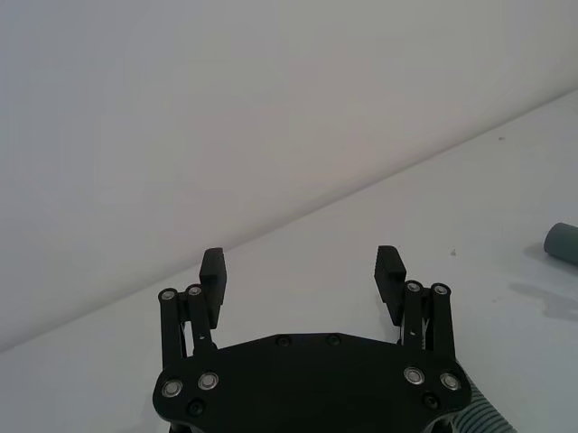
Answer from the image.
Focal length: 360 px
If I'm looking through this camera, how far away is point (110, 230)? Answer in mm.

398 mm or so.

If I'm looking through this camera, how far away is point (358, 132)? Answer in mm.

456 mm or so.

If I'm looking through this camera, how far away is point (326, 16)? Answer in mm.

376 mm or so.

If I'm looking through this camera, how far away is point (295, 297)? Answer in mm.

347 mm or so.

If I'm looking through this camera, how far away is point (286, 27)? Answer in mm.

367 mm or so.

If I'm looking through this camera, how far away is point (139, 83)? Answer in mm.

341 mm or so.

